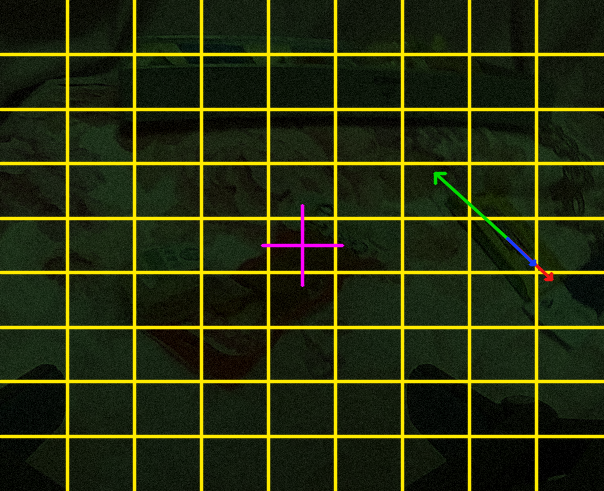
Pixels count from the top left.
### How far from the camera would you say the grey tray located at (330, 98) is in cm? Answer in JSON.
{"estimate_cm": 34.4}

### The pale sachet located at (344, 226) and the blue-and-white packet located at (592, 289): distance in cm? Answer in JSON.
{"estimate_cm": 17.7}

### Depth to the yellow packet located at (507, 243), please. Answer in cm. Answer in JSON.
{"estimate_cm": 35.1}

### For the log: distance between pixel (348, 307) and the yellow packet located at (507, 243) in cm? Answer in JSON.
{"estimate_cm": 13.6}

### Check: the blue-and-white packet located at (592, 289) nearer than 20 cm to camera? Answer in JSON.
{"estimate": false}

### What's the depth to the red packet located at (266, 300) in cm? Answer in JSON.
{"estimate_cm": 28.4}

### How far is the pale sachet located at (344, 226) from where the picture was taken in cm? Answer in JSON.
{"estimate_cm": 33.6}

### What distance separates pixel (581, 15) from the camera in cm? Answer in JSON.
{"estimate_cm": 68.9}

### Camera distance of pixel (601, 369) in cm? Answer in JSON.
{"estimate_cm": 27.0}

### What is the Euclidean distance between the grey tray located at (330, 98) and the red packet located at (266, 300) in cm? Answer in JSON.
{"estimate_cm": 14.6}

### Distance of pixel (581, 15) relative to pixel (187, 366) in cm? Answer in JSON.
{"estimate_cm": 78.7}

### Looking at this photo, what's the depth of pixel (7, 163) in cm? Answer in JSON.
{"estimate_cm": 31.2}

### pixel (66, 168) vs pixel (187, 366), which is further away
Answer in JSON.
{"estimate": "pixel (66, 168)"}

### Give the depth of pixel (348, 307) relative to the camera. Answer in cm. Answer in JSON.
{"estimate_cm": 29.5}

